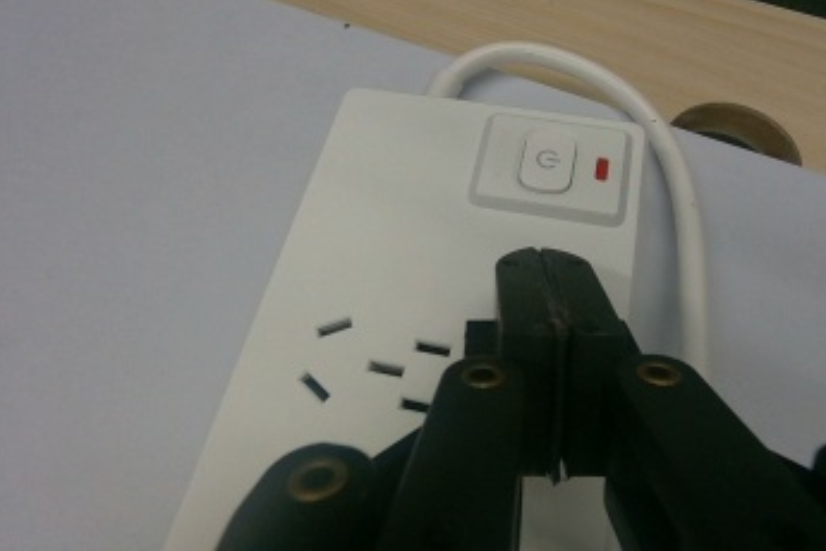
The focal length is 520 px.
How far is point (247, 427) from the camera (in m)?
0.110
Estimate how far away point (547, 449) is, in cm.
7.7
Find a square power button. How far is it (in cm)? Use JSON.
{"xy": [551, 164], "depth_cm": 13.1}
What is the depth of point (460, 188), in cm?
13.2
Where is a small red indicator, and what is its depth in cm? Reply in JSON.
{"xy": [599, 161], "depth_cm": 13.1}
